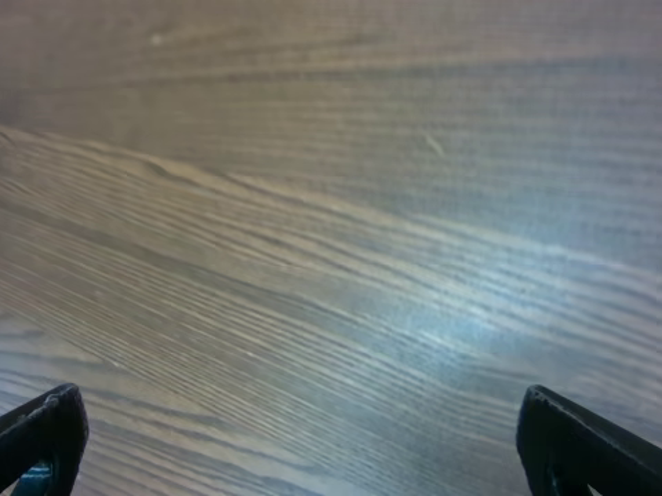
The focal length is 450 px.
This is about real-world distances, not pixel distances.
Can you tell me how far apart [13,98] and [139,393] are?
334mm

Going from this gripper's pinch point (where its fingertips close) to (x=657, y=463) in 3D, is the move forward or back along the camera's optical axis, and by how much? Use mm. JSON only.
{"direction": "back", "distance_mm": 30}

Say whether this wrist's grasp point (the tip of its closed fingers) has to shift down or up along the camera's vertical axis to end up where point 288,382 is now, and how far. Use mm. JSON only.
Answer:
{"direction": "down", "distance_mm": 51}

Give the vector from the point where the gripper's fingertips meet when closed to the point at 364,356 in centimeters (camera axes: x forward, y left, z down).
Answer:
(17.8, -2.7, 3.1)

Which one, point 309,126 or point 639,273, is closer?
point 639,273

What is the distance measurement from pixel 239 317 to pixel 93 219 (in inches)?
6.43

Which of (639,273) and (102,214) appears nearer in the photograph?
(639,273)

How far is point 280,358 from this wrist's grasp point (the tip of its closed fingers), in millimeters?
198

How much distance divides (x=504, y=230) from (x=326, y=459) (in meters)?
0.170

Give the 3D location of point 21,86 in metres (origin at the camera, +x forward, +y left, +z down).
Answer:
(0.425, 0.312, -0.163)

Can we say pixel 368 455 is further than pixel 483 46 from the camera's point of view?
No

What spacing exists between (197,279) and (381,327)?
136 mm

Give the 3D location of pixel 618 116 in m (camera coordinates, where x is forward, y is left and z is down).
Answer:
(0.262, -0.162, -0.074)

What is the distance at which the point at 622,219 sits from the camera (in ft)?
0.822

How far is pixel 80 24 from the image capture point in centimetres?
41.9

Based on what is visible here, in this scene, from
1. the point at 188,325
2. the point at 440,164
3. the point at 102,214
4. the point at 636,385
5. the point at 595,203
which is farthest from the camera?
the point at 102,214

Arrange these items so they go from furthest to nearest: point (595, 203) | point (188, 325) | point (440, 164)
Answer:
point (188, 325) → point (440, 164) → point (595, 203)

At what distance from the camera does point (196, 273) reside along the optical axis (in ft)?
1.047

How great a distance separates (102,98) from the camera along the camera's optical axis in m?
0.386

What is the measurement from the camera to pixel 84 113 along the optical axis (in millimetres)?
389

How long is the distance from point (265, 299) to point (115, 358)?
129 mm

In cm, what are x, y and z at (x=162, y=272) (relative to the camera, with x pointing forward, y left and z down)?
(32.8, 12.7, 1.8)

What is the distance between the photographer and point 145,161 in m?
0.356

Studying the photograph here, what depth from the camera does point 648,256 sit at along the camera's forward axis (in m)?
0.243

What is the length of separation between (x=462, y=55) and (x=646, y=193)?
0.136m

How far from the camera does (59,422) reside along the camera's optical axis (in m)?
0.082

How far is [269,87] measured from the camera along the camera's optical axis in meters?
0.336
